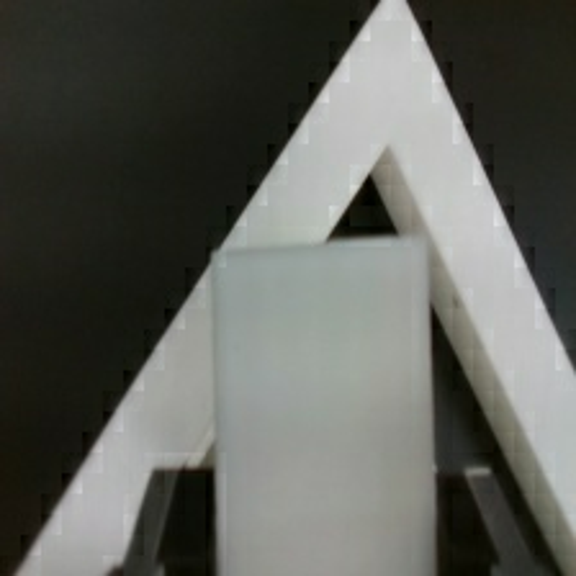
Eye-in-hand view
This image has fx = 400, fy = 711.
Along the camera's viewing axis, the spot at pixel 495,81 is 16.0 cm out.
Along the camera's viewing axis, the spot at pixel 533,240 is 16.4 cm out.
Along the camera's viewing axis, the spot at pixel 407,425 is 10.3 cm out.
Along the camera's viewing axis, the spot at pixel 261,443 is 10.4 cm out.
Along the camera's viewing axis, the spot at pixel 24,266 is 14.6 cm out.
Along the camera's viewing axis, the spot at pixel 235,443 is 10.4 cm out.
